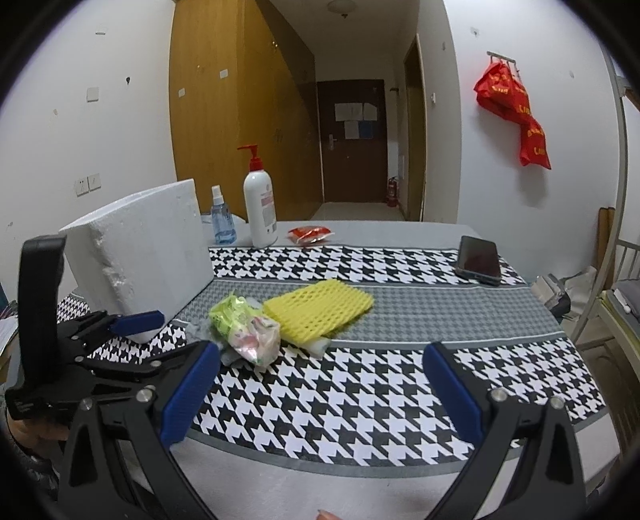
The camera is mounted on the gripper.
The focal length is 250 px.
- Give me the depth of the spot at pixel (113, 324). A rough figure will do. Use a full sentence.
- The spot at pixel (113, 324) is at a depth of 0.16 meters.
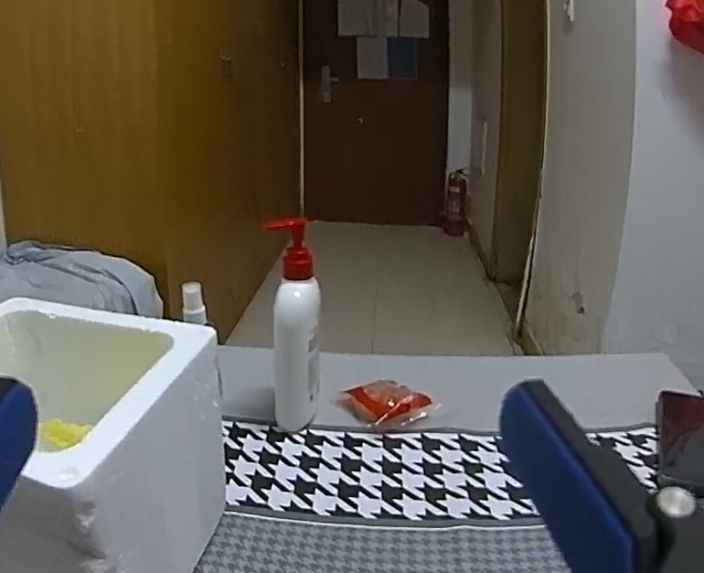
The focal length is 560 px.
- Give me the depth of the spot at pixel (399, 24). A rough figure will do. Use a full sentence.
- The spot at pixel (399, 24) is at a depth of 3.61 meters.
